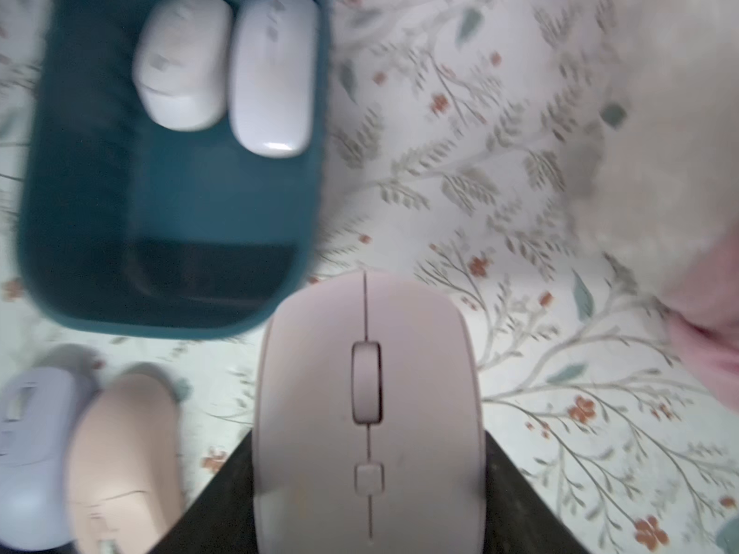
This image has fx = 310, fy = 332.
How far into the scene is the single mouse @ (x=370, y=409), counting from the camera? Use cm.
8.4 centimeters

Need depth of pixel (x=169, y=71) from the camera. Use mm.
210 millimeters

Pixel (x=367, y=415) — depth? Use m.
0.084 meters

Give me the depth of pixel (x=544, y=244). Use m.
0.213 meters

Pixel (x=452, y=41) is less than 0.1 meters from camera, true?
no

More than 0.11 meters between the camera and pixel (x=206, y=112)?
yes

